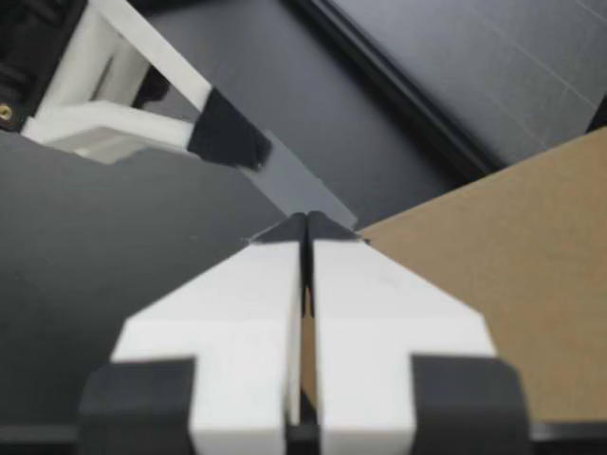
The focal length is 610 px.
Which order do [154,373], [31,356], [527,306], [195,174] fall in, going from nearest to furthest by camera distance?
[154,373], [527,306], [31,356], [195,174]

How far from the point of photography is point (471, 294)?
24.9cm

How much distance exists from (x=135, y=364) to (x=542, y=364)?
0.202 meters

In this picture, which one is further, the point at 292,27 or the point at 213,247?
the point at 292,27

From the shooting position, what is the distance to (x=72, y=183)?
0.450 m

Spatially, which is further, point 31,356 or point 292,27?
point 292,27

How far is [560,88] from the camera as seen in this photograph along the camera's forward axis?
441mm

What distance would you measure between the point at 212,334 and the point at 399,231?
0.210m

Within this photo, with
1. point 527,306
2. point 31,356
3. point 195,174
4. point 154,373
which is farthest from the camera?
point 195,174

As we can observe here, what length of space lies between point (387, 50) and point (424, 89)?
2.16 inches

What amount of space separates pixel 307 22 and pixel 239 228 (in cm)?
23.3

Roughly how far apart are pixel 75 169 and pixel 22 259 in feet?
0.293

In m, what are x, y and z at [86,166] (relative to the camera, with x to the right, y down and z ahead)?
(-0.164, -0.054, 0.462)

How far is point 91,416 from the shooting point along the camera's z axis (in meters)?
0.056

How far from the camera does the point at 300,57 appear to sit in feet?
1.691

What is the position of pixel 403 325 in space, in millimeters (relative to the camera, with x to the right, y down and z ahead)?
(11, 10, 66)

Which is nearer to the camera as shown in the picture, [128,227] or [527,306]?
[527,306]

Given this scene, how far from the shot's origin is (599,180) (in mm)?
287

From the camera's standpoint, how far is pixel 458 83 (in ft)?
1.518

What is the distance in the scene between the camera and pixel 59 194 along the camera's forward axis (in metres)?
0.442

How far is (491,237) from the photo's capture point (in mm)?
267

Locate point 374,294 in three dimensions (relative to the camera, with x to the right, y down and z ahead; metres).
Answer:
(0.009, 0.007, 0.076)

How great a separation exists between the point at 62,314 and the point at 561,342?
0.944 feet
